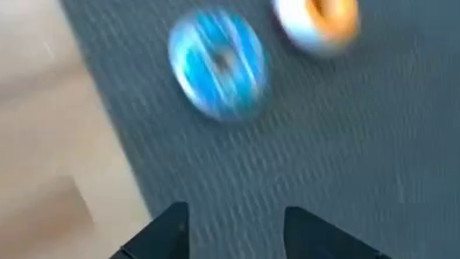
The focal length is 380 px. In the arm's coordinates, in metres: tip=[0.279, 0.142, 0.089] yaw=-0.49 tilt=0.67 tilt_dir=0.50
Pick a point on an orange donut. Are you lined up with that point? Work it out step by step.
Orange donut: at (318, 0)
Where the gripper would land if lowered vertically: (159, 226)
Gap right in the picture ≈ 0.086 m
Gap up in the picture ≈ 0.131 m
Picture right, in the arm's axes = (cos(yaw), sin(yaw)) = (cos(-0.49), sin(-0.49)) = (0.882, -0.471)
Picture up, in the arm's axes = (-sin(yaw), cos(yaw)) = (0.471, 0.882)
Move = gap right × picture right + gap up × picture up = 0.086 × (0.882, -0.471) + 0.131 × (0.471, 0.882) = (0.138, 0.075) m
Target = tip + move = (0.279, 0.142) + (0.138, 0.075) = (0.417, 0.217) m
Length of the move = √(0.138² + 0.075²) = 0.157 m
Lined up (within 0.02 m)? 0.157 ≥ 0.02, so no
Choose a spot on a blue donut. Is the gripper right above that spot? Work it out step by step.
Blue donut: at (219, 49)
Where the gripper would land if lowered vertically: (159, 226)
Gap right in the picture ≈ 0.024 m
Gap up in the picture ≈ 0.090 m
Picture right, in the arm's axes = (cos(yaw), sin(yaw)) = (cos(-0.49), sin(-0.49)) = (0.882, -0.471)
Picture up, in the arm's axes = (-sin(yaw), cos(yaw)) = (0.471, 0.882)
Move = gap right × picture right + gap up × picture up = 0.024 × (0.882, -0.471) + 0.090 × (0.471, 0.882) = (0.064, 0.068) m
Target = tip + move = (0.279, 0.142) + (0.064, 0.068) = (0.343, 0.210) m
Length of the move = √(0.064² + 0.068²) = 0.093 m
Lined up (within 0.02 m)? 0.093 ≥ 0.02, so no
